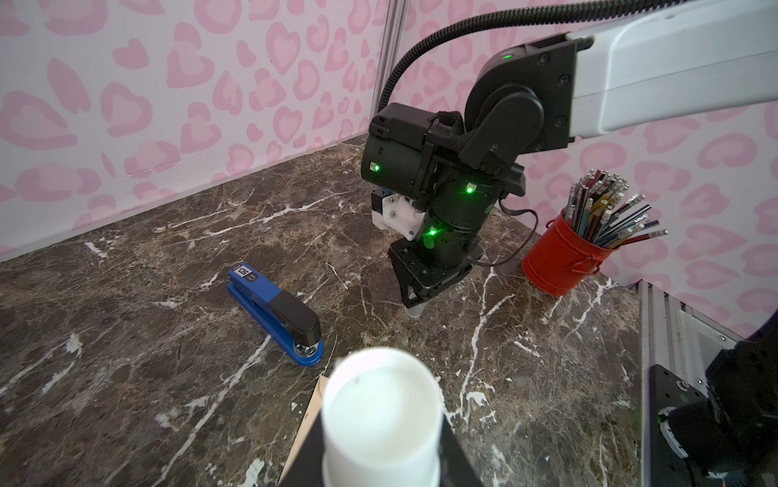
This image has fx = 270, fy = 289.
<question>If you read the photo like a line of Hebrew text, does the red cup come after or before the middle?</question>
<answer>before</answer>
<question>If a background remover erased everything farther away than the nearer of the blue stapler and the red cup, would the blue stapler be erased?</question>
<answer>no</answer>
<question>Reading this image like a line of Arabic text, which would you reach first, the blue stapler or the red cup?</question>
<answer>the red cup</answer>
